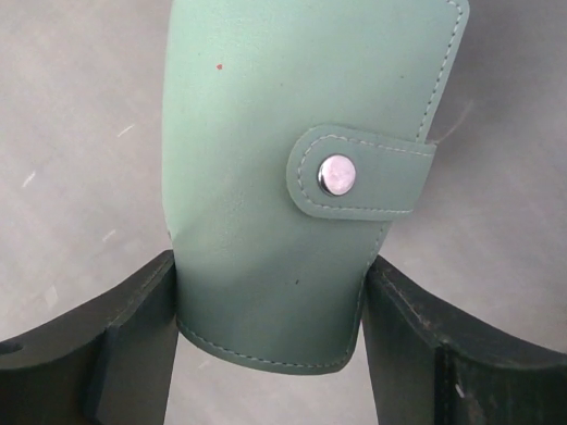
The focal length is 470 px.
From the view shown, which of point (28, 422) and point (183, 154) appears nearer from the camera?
point (28, 422)

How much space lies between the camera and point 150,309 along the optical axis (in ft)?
0.35

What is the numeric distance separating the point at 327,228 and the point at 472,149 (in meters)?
0.09

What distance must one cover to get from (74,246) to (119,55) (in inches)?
3.68

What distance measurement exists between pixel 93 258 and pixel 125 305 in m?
0.14

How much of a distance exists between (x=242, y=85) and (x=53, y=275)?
0.17 m

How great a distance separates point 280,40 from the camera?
0.10m

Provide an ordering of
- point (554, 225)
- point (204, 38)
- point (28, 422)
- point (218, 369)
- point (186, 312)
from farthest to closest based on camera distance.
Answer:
1. point (218, 369)
2. point (554, 225)
3. point (186, 312)
4. point (204, 38)
5. point (28, 422)

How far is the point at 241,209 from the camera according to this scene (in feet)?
0.38

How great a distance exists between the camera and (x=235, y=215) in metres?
0.12

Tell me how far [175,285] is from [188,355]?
12.1 centimetres

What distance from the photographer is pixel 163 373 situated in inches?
4.66

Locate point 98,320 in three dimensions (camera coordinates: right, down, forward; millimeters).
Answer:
(-35, 20, 89)

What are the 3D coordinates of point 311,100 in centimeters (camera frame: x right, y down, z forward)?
(0.7, -2.6, 10.9)

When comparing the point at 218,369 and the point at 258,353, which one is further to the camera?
the point at 218,369

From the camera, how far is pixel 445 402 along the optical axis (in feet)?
0.24

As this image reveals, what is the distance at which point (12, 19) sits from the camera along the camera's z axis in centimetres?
19.3

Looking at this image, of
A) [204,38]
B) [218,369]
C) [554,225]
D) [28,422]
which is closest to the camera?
[28,422]

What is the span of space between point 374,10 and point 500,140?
9.9 centimetres

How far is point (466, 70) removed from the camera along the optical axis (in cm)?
17.4

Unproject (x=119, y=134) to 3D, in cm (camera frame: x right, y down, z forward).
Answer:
(-7.1, -3.4, 20.3)

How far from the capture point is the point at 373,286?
120 millimetres

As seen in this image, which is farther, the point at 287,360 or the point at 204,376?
the point at 204,376
